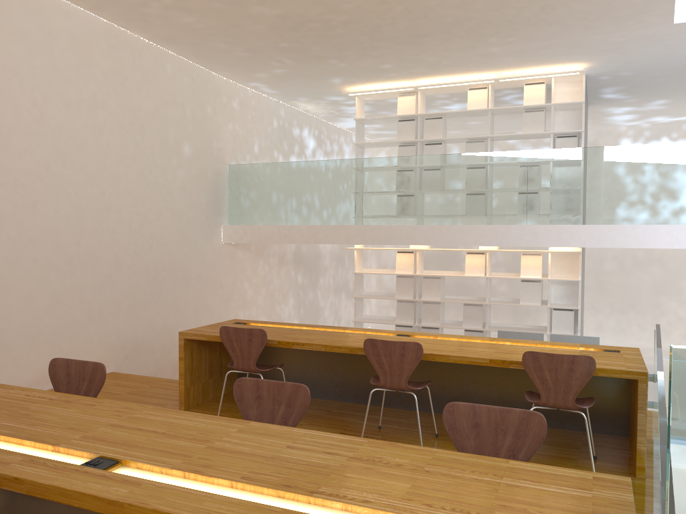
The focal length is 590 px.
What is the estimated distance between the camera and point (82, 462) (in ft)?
6.53

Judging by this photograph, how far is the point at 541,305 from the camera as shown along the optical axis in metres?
7.12

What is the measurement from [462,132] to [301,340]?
26.7 ft

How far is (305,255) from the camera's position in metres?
9.61

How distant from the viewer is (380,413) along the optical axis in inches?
161

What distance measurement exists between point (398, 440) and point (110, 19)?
15.1 feet

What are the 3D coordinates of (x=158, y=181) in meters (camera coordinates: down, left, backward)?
(-0.81, 1.97, -6.35)

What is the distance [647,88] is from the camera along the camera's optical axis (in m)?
7.80

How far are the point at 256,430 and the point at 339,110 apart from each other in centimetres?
769

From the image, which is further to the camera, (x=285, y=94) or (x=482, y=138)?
(x=285, y=94)

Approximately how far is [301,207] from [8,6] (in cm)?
352

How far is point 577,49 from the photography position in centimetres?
620

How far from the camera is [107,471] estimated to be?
1.86 metres

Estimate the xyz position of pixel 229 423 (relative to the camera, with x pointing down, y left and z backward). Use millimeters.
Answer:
(655, 445, -2328)

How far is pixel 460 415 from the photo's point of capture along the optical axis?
2314 millimetres

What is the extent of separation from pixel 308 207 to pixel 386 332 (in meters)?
2.92

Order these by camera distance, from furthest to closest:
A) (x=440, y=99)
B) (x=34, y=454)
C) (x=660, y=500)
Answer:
(x=440, y=99), (x=34, y=454), (x=660, y=500)

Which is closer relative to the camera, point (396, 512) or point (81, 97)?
point (396, 512)

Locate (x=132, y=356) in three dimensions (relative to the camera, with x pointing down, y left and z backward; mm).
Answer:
(1013, 2139, -6050)

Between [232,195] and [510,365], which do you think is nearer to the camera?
[510,365]

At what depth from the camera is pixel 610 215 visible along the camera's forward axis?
5800mm

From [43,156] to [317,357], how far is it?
2.87 metres

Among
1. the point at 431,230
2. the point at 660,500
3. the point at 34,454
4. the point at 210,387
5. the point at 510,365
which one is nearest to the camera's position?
the point at 660,500
